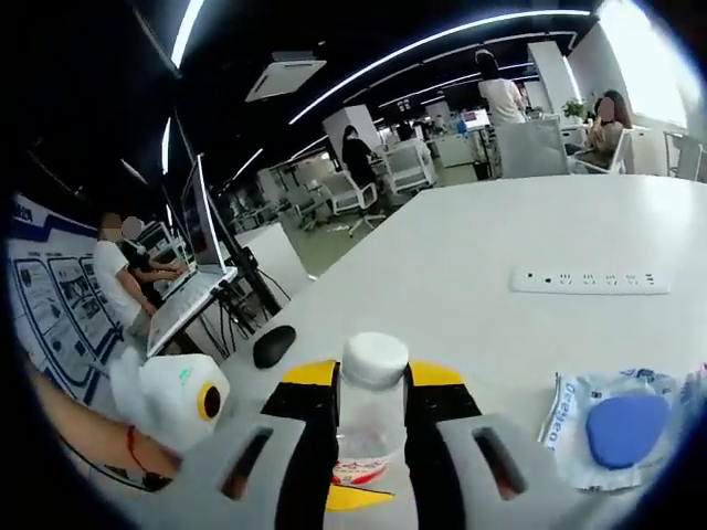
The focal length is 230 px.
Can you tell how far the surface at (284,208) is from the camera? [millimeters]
The depth is 4985 mm.
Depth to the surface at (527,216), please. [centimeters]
It's about 44.9 cm away.
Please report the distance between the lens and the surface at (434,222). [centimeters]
Around 62.4 cm.
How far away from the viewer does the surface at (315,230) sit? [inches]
I'd say 174.5 in.
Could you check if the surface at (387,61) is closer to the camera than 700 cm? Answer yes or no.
yes
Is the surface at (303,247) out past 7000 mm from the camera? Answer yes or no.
no
